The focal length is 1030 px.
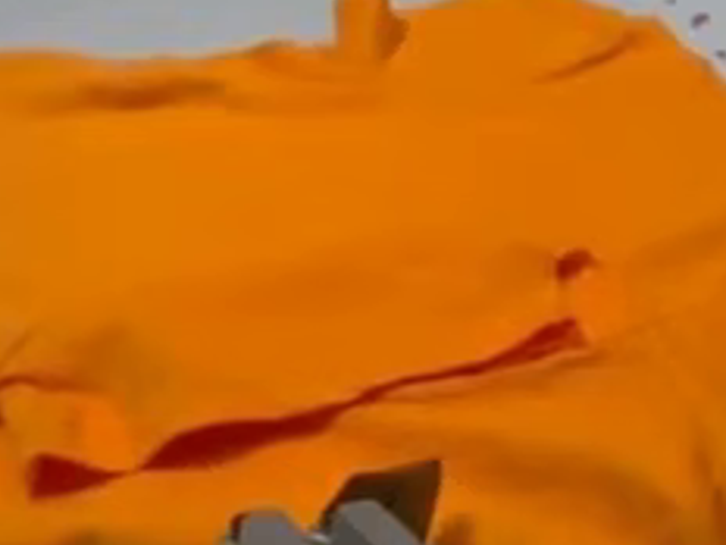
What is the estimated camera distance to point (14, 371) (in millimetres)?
327

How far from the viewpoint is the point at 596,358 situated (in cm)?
27.1

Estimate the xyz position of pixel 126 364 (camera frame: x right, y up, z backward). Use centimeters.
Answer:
(-6.6, -2.6, -31.8)

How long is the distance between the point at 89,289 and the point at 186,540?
0.436 feet

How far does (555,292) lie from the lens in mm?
298

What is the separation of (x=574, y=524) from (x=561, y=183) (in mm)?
154

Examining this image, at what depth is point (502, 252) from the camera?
1.058ft

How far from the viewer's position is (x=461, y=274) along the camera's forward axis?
0.318m

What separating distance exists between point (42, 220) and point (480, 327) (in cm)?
19.2

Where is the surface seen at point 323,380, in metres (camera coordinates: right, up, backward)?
(-0.009, -0.029, -0.291)

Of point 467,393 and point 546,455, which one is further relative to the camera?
point 467,393

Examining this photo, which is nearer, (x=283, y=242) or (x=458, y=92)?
(x=283, y=242)

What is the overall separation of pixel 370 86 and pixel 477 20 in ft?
0.237

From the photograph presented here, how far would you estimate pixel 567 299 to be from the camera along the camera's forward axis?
0.295 m

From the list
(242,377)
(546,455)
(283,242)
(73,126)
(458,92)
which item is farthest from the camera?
(73,126)

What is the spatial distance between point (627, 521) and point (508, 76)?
252mm

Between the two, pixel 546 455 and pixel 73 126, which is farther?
pixel 73 126

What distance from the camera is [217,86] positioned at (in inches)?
18.60

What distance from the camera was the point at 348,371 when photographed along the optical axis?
0.955ft

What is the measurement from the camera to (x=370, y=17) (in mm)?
484

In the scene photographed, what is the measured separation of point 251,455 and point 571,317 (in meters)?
0.093

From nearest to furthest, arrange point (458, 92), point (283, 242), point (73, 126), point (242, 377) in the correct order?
1. point (242, 377)
2. point (283, 242)
3. point (458, 92)
4. point (73, 126)

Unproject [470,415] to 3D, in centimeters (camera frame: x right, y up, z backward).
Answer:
(2.8, -3.6, -26.2)
